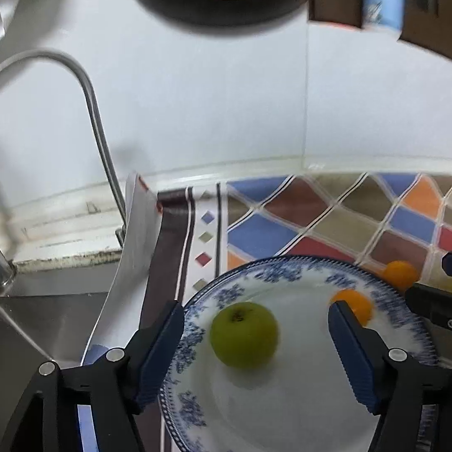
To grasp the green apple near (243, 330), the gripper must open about 4.7 centimeters.
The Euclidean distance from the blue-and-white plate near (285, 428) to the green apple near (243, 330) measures 7.8 centimeters.
